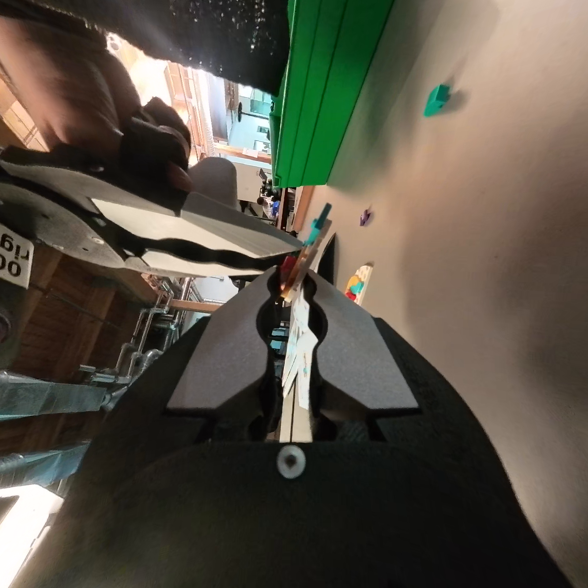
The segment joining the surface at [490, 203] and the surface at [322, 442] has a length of 0.118 metres.
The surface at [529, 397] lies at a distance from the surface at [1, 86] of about 3.620 metres.
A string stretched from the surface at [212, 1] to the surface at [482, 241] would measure 0.142 metres.
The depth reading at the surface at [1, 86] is 2.036 metres.
